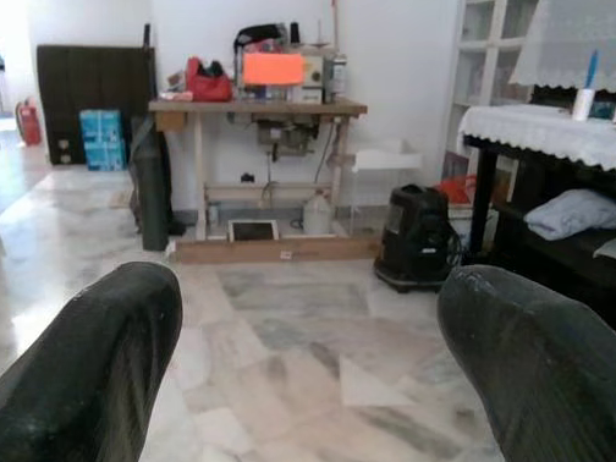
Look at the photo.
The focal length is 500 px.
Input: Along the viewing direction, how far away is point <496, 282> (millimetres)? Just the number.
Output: 91
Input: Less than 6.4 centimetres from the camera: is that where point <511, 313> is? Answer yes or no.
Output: No.
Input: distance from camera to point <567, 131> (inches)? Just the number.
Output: 56.9
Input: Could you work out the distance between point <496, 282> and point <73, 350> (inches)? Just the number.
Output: 2.8
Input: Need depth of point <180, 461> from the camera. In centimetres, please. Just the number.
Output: 110.5
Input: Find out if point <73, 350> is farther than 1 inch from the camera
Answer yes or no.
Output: Yes.
